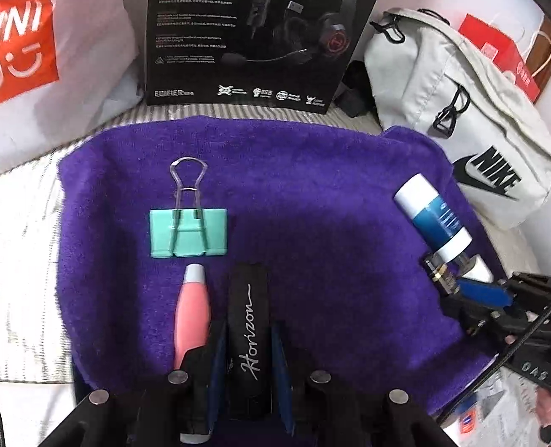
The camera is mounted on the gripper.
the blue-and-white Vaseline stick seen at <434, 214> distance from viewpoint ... 18.7 cm
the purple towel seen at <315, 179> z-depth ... 20.5 cm
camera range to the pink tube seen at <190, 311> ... 11.1 cm
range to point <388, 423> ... 5.1 cm
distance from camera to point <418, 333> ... 14.9 cm
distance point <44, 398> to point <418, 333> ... 23.6 cm
